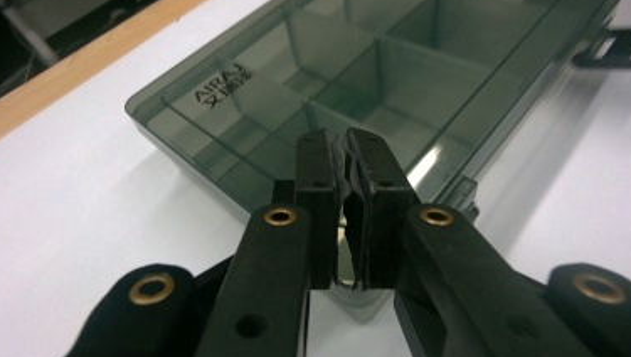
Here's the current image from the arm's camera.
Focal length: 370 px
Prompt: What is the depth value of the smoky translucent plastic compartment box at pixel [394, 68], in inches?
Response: About 7 in

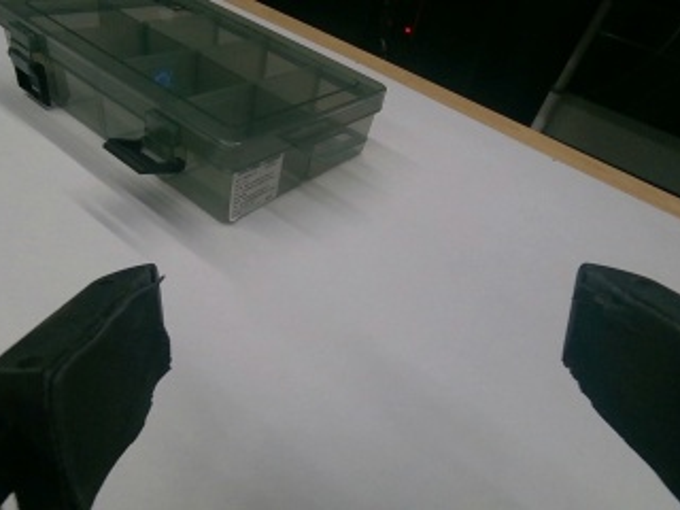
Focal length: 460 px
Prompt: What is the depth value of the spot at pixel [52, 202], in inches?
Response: About 8 in

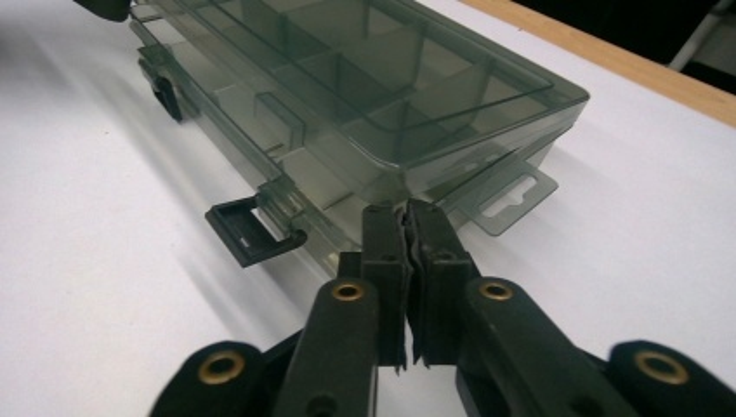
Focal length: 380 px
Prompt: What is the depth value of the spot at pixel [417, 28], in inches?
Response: About 8 in

